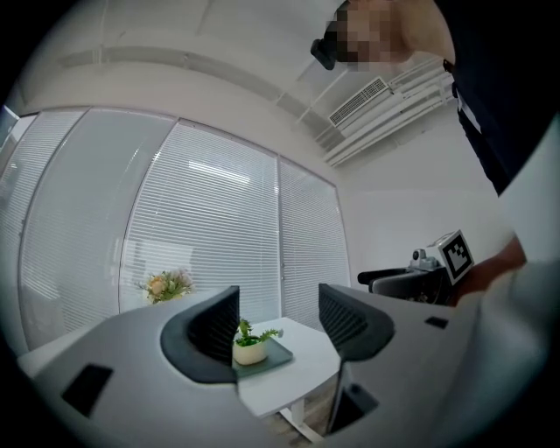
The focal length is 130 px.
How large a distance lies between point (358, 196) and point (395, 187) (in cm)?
50.7

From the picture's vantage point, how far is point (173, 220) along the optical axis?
0.656 metres

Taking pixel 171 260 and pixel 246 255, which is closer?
pixel 171 260

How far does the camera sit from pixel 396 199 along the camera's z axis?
4.220ft

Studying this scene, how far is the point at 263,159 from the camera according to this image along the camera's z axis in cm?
121.4

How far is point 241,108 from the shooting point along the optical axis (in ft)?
3.976

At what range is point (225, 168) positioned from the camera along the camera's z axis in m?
0.946

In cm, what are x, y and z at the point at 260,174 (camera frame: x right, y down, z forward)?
(-18.8, -44.1, 113.8)

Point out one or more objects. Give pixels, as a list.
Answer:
- pot (250,352)

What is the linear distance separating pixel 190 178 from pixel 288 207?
83.6 cm

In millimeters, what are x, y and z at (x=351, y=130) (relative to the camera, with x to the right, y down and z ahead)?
(981, -1293, 1480)

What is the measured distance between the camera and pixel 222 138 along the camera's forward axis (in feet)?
3.274

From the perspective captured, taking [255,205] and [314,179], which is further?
[314,179]

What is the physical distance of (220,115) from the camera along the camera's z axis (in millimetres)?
1013

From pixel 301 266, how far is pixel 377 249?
1006mm

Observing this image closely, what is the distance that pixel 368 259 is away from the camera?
1393 mm

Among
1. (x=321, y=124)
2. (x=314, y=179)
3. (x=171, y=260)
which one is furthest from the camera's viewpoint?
(x=321, y=124)

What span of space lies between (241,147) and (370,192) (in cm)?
167.7
